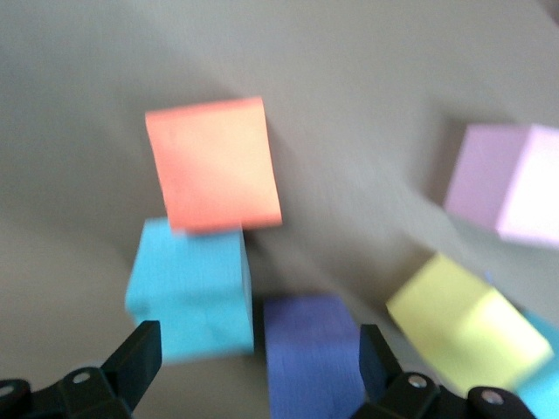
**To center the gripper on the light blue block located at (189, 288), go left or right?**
left

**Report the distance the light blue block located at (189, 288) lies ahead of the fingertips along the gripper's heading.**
0.018 meters

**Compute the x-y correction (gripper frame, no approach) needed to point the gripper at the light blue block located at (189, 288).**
left by 0.039 meters, up by 0.021 meters

